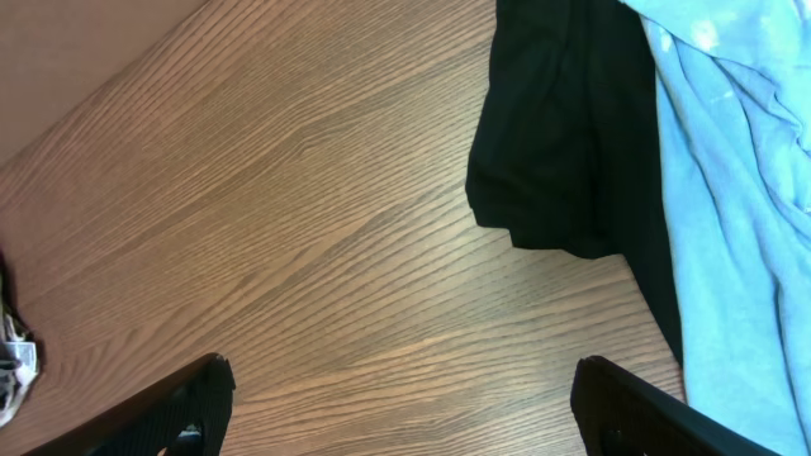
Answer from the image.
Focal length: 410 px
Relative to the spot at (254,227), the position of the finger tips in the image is lower.
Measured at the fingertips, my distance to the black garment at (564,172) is 0.245 m.
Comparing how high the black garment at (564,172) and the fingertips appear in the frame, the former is higher.
